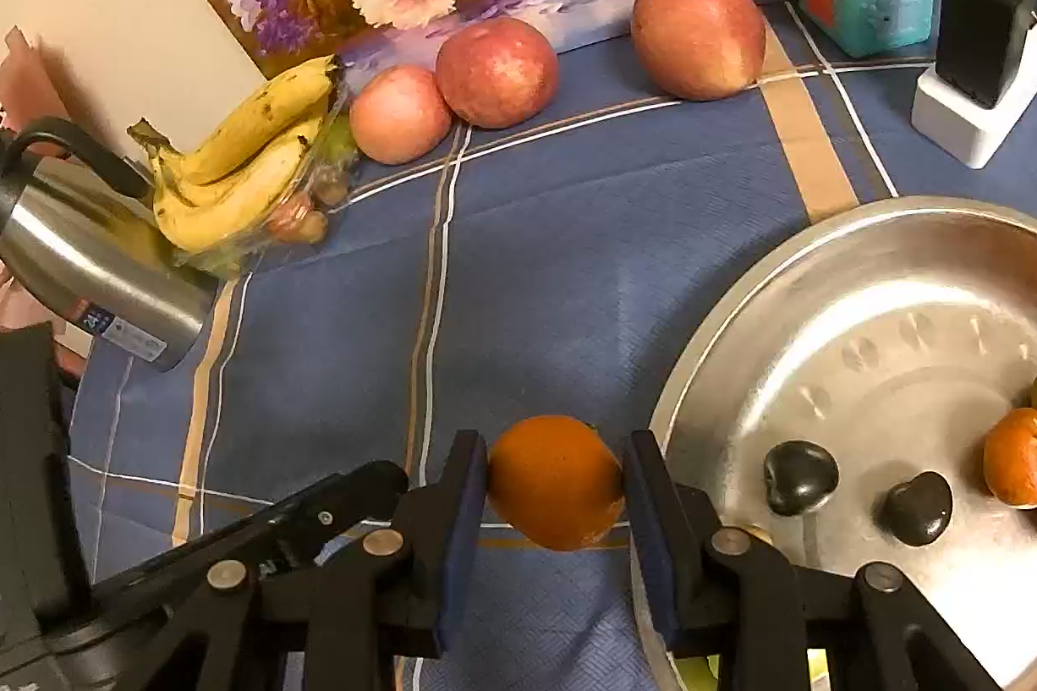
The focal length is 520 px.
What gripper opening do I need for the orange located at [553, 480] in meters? 0.035 m
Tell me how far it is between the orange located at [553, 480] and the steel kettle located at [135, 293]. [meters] 0.405 m
